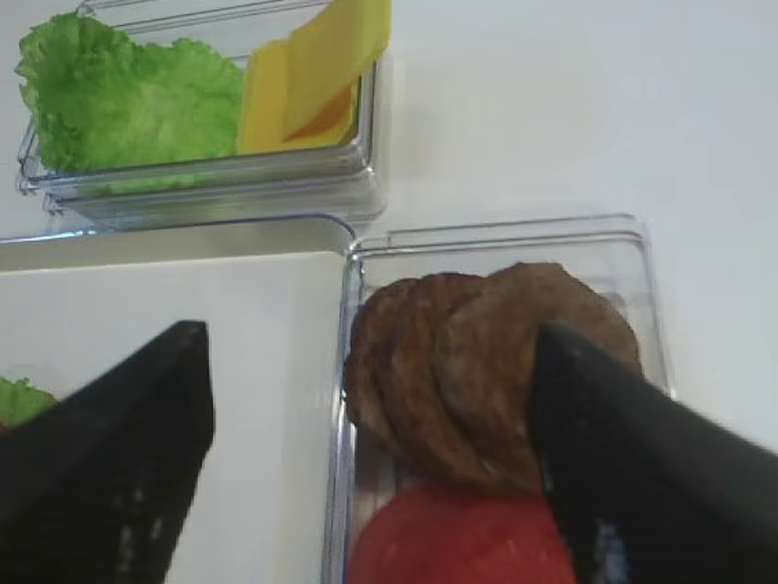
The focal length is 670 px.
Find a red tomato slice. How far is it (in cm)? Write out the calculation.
Location: (399, 543)
Endpoints: (372, 518), (437, 555)
Span in the image = √((437 − 372)² + (555 − 518)²) = 75 px
Actual span ≈ 2.9 cm
Depth = focal length × actual span ÷ span in the image = 670 × 2.9 ÷ 75 = 25.9 cm
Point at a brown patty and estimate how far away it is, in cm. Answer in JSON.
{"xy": [484, 360], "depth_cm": 26.2}
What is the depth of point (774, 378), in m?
0.288
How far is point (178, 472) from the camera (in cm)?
10.4
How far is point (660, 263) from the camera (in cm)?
32.4
